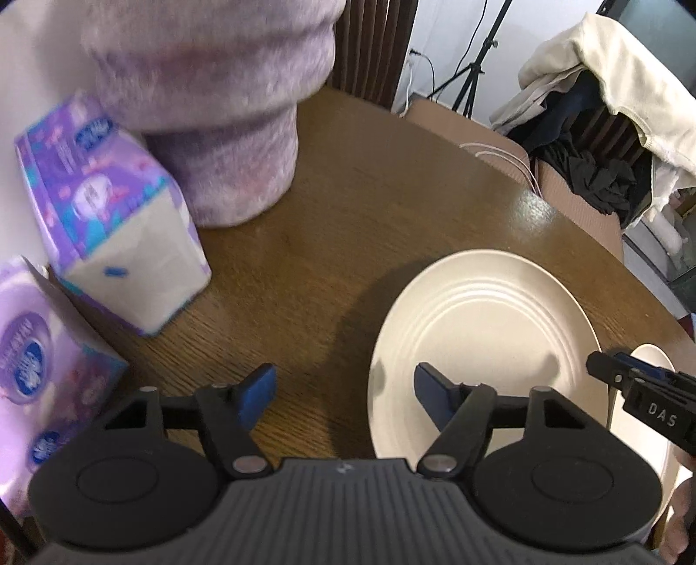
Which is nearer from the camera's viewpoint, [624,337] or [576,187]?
[624,337]

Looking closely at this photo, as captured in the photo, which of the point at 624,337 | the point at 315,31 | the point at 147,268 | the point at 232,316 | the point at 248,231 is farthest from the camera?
the point at 624,337

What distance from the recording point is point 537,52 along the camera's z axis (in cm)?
61.8

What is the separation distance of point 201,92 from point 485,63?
1347 millimetres

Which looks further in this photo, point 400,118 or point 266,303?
point 400,118

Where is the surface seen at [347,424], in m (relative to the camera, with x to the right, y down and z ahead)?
(0.000, 0.078, 0.178)

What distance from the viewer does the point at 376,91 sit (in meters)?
0.648

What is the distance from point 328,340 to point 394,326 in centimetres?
4.3

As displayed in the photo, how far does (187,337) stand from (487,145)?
84.6cm

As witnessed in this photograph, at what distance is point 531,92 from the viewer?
0.706 meters

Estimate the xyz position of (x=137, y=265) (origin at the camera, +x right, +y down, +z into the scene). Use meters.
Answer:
(-0.093, -0.011, 0.123)

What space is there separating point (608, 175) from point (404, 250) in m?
0.960

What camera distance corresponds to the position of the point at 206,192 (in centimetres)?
17.4

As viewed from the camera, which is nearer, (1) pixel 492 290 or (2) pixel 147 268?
(2) pixel 147 268

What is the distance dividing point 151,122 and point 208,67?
38 millimetres

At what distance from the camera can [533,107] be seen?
0.722 m

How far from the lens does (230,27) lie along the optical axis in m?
0.081

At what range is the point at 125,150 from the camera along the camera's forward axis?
0.353 ft

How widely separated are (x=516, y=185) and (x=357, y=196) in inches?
7.08

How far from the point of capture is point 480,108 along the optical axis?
118.0 centimetres

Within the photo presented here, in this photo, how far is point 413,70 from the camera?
1.011m

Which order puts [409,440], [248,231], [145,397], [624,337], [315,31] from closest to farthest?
[145,397] → [315,31] → [409,440] → [248,231] → [624,337]

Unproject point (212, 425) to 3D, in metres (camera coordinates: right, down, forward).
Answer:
(-0.033, 0.034, 0.071)
